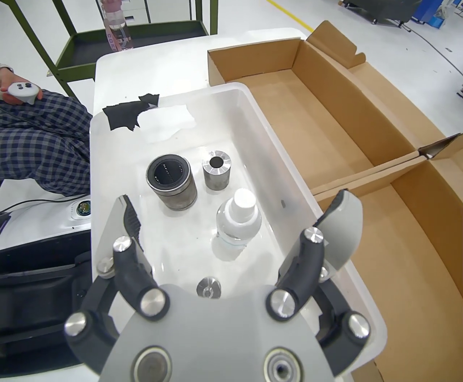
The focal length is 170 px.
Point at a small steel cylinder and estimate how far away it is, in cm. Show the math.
Location: (217, 163)
Endpoints: (216, 150), (216, 190)
Apparent span = 190 - 150 = 40 px
Actual span ≈ 5.6 cm
Distance from the camera = focal length · actual span / apparent span = 170 · 5.6 / 40 = 23.8 cm
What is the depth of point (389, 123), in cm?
24.3
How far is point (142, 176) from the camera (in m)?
0.265
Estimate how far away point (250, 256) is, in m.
0.219
